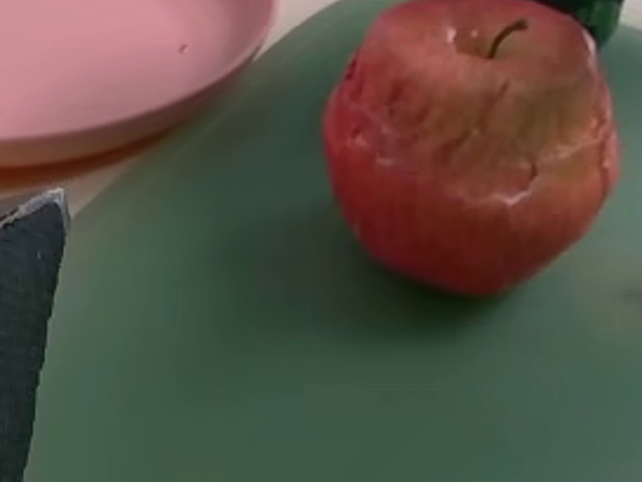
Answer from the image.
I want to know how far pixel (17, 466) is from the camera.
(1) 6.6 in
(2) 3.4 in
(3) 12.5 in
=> (2)
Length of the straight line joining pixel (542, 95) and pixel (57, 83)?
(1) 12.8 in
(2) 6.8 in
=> (2)
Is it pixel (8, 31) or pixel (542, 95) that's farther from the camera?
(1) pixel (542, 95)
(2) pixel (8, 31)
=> (2)
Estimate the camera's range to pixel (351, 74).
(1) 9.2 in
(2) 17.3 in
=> (1)
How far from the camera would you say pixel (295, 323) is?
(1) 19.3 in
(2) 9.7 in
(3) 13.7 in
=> (2)
